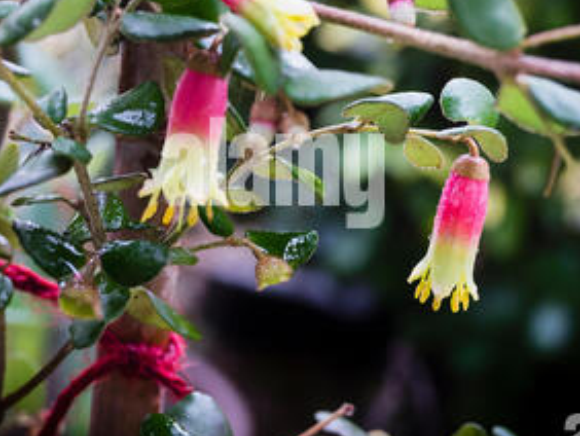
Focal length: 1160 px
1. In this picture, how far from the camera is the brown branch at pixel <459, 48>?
Approx. 18.1cm.
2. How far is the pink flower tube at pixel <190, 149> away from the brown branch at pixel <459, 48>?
Approx. 4.9cm.
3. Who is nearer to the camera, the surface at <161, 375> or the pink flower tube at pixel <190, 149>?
The pink flower tube at pixel <190, 149>.
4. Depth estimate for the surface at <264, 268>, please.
Approx. 22.5cm.
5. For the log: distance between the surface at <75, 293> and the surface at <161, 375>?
Approx. 4.7cm.
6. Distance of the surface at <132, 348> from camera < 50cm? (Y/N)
Y.
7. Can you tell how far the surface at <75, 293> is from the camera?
Approx. 20.5cm.
